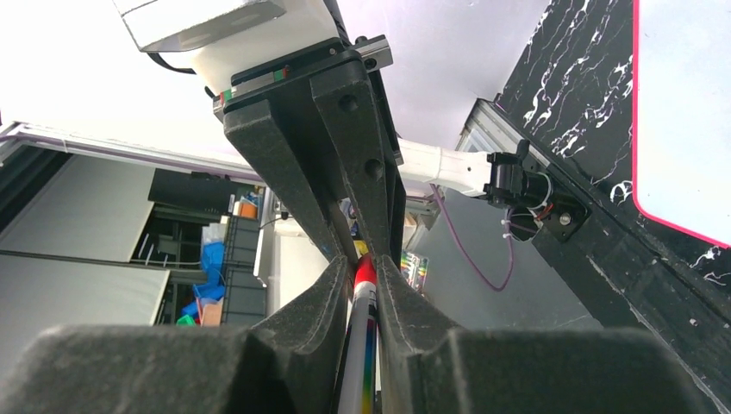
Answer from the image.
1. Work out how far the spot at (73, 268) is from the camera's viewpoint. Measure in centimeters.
~273.5 cm
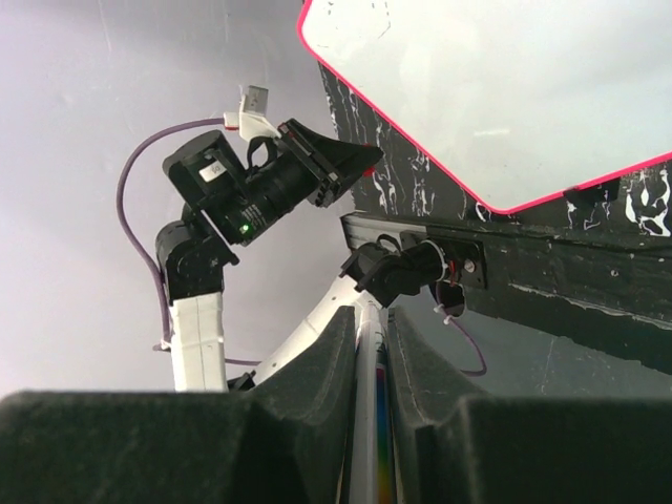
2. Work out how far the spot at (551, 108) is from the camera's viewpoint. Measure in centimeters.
~35.2 cm
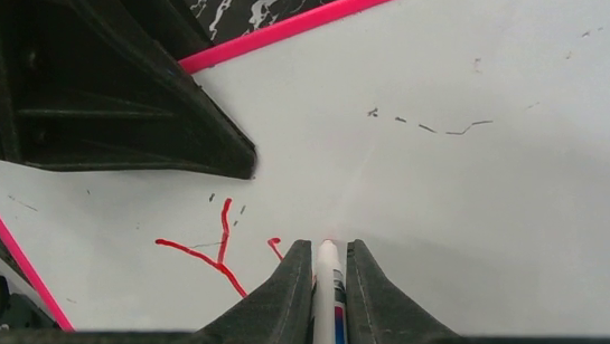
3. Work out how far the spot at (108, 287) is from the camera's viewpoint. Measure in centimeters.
~23.3 cm
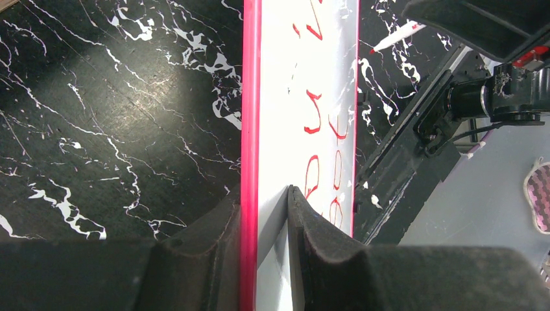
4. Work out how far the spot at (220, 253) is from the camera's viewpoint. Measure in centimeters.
~7.1 cm
